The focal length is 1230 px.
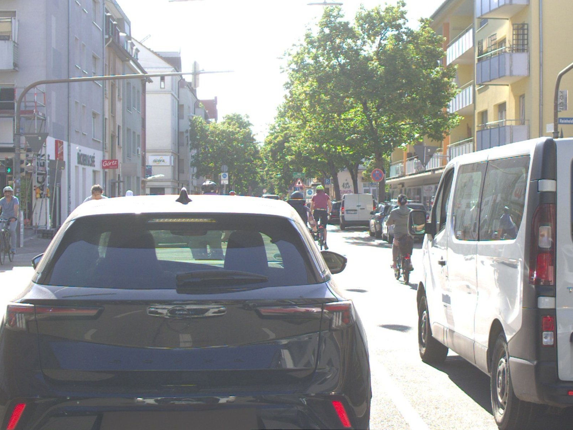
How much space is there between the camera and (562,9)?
154 ft

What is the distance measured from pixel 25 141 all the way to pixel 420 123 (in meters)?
21.9

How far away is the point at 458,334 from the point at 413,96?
152 ft

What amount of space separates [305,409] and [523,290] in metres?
2.87

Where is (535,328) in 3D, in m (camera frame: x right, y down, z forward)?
(1.51, 0.68, 7.45)

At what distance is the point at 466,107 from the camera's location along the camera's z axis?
214 ft

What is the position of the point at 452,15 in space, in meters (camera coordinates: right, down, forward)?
(9.46, -11.29, 69.89)

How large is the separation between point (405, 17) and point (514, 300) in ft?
162

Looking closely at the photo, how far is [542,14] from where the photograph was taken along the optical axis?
155ft

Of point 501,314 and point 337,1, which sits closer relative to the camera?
point 501,314

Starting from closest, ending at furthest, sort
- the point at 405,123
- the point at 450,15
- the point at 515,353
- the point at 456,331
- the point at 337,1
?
the point at 515,353 → the point at 456,331 → the point at 337,1 → the point at 405,123 → the point at 450,15

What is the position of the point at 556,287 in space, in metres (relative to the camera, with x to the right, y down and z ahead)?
(1.59, 0.43, 7.26)

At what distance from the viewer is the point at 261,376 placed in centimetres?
532

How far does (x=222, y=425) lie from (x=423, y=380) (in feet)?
17.9

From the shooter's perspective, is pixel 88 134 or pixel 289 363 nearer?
pixel 289 363

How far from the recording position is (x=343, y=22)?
56.0m

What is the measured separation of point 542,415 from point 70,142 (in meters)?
42.4

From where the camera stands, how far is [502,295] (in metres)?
8.31

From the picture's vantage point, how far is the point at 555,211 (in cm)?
726

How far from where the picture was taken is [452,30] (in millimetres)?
70766

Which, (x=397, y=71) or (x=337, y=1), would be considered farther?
(x=397, y=71)

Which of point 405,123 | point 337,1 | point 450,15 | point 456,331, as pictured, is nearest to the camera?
point 456,331

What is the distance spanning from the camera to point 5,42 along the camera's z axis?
4530 cm
